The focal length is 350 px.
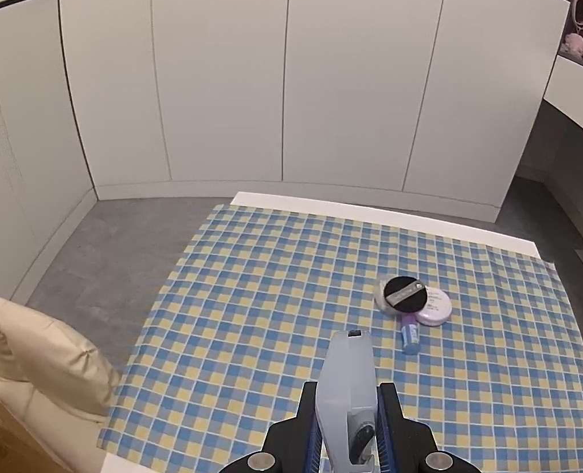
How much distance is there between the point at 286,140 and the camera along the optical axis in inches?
49.59

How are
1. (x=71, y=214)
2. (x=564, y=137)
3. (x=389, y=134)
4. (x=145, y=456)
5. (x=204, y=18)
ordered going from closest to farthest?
(x=145, y=456), (x=204, y=18), (x=389, y=134), (x=71, y=214), (x=564, y=137)

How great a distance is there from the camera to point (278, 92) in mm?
1147

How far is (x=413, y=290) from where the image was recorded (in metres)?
0.393

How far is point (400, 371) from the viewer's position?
34.3cm

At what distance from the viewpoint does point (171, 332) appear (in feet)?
1.275

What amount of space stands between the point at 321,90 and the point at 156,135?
649 millimetres

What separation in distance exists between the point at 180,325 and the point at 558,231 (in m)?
1.692

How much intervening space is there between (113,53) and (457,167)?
1372 mm

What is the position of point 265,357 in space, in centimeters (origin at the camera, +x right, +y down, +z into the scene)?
(-3.0, 12.8, 36.2)

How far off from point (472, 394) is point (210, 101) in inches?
47.38

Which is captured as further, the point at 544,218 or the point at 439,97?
the point at 544,218

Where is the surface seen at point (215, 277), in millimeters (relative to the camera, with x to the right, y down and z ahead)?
(-102, 52, 460)

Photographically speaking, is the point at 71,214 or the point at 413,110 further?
the point at 71,214

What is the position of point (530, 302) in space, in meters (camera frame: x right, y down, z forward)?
(0.342, 0.083, 0.416)

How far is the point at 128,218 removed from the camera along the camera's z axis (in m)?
1.369

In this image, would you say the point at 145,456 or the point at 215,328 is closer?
the point at 145,456

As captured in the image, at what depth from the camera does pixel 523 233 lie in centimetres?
129.8

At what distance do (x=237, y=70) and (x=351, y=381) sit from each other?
3.965 ft

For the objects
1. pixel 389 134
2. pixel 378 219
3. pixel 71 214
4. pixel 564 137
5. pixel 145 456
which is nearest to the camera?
pixel 145 456

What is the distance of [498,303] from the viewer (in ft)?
1.364

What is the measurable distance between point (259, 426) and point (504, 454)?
0.253 m

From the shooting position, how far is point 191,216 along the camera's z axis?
53.16 inches
